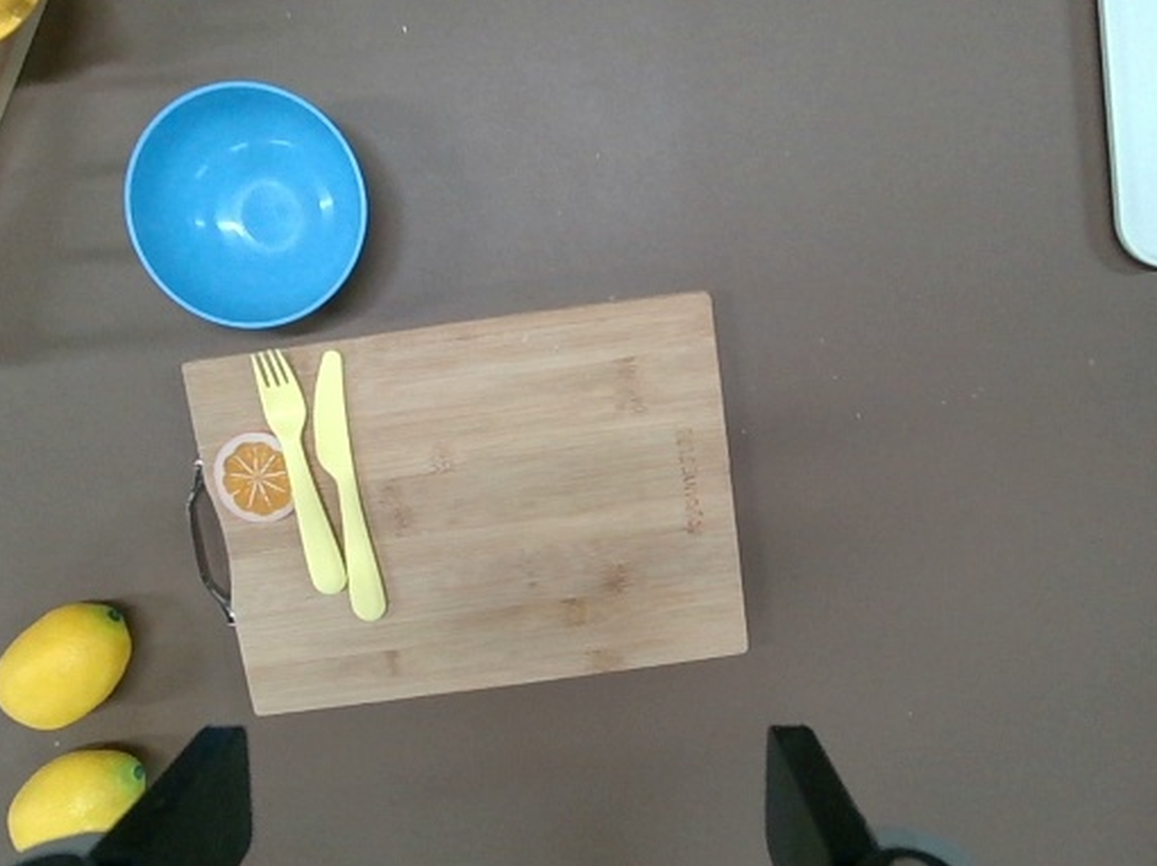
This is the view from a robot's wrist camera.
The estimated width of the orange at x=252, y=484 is 4.8cm.
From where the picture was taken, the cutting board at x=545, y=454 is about 55.0cm away.
